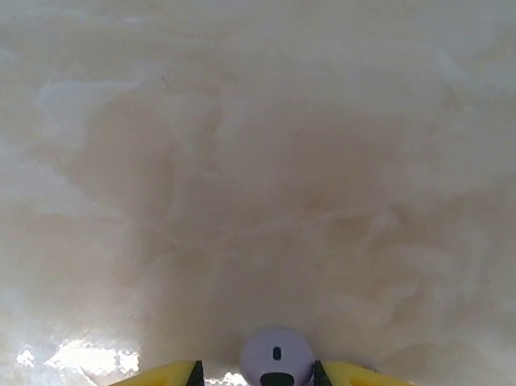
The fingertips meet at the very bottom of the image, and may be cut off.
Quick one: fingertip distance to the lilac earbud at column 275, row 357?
About 0.006 m
